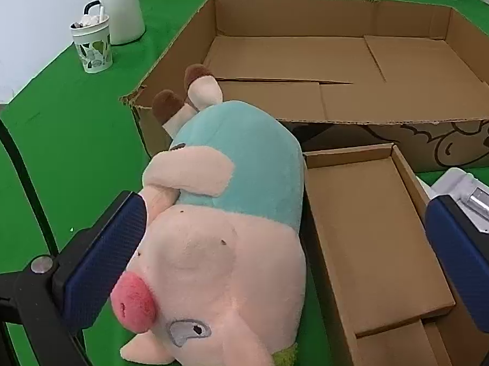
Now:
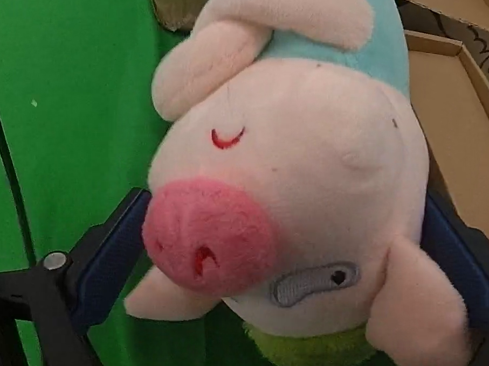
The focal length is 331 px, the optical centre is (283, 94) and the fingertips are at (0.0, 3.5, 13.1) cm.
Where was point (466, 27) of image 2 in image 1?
[399, 127]
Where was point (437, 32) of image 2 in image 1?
[368, 140]
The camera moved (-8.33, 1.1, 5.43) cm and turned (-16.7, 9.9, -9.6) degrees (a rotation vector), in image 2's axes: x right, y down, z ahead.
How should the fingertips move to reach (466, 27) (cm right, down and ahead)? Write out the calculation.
Match in image 1: (399, 127)
Lens distortion: too large to triangulate
Estimated depth ≈ 21.3 cm
Right of the camera ≈ 13.4 cm
Down from the camera ≈ -4.9 cm
From the fingertips = (right, down, depth) − fingertips = (13.4, -4.9, 21.3) − (0.0, 3.5, 13.1) = (13.4, -8.4, 8.2) cm
Between the fingers? no
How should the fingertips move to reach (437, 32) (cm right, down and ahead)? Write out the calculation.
Match in image 1: (368, 140)
Lens distortion: too large to triangulate
Estimated depth ≈ 21.7 cm
Right of the camera ≈ 11.1 cm
Down from the camera ≈ -4.5 cm
From the fingertips = (right, down, depth) − fingertips = (11.1, -4.5, 21.7) − (0.0, 3.5, 13.1) = (11.1, -8.0, 8.6) cm
Between the fingers? no
